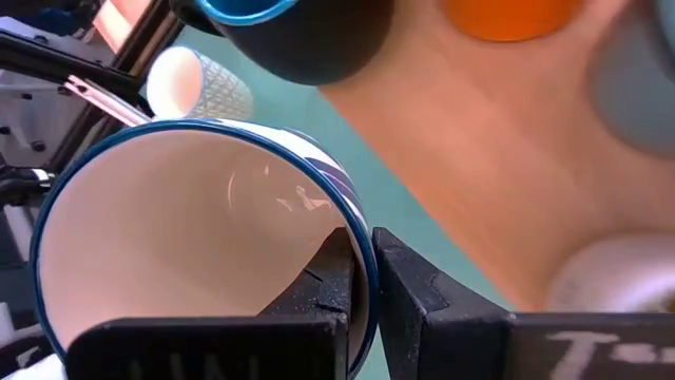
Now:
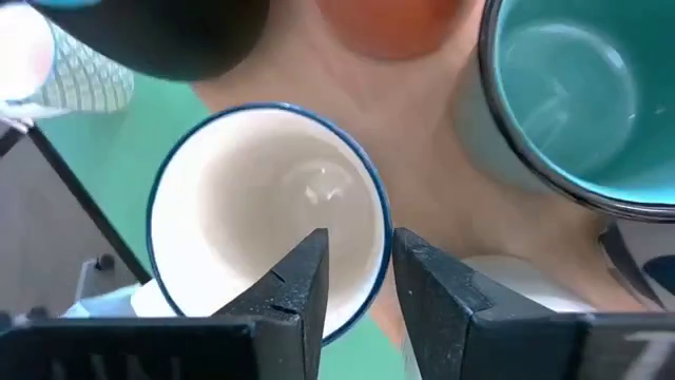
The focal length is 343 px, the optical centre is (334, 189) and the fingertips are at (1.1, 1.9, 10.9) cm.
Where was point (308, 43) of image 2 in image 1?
[427, 38]
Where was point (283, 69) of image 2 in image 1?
[404, 65]
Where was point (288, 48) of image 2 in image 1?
[408, 45]
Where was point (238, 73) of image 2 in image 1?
[363, 75]
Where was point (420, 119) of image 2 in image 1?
[551, 97]
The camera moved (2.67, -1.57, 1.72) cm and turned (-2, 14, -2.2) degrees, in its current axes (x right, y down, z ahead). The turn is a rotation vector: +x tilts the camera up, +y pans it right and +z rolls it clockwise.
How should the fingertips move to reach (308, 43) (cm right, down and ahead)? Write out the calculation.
In image 1: (427, 38)
Lens distortion: small
Corrected for the turn = (427, 38) rotated by (2, -14, 2.2) degrees = (348, 31)
Parallax in x = 348 − 308 = 40 px
Pixels from centre = 348 − 334 = 14 px
Depth = (focal length × move right − pixels from centre × move ahead) / parallax = (343 × 2.67 − 14 × 1.72) / 40 = (915.81 − 24.08) / 40 = 891.73 / 40 = 22.3 cm
Right of the camera = (x − centre x) × depth / focal length = (308 − 334) × 22.3 / 343 = -1.7 cm
Down from the camera = (y − centre y) × depth / focal length = (43 − 189) × 22.3 / 343 = -9.5 cm
From the fingertips = (right, down, depth) − fingertips = (-1.7, -9.5, 22.3) − (1.1, 1.9, 10.9) = (-2.8, -11.4, 11.4) cm
If I closed now, would that point be between the fingertips? no
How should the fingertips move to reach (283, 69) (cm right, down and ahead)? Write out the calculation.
In image 1: (404, 65)
Lens distortion: small
Corrected for the turn = (404, 65) rotated by (2, -14, 2.2) degrees = (324, 55)
Parallax in x = 324 − 283 = 41 px
Pixels from centre = 324 − 334 = -10 px
Depth = (focal length × move right − pixels from centre × move ahead) / parallax = (343 × 2.67 − (-10) × 1.72) / 41 = (915.81 − (-17.2)) / 41 = 933.01 / 41 = 22.8 cm
Right of the camera = (x − centre x) × depth / focal length = (283 − 334) × 22.8 / 343 = -3.4 cm
Down from the camera = (y − centre y) × depth / focal length = (69 − 189) × 22.8 / 343 = -8.0 cm
From the fingertips = (right, down, depth) − fingertips = (-3.4, -8.0, 22.8) − (1.1, 1.9, 10.9) = (-4.5, -9.9, 11.9) cm
If I closed now, would that point be between the fingertips? no
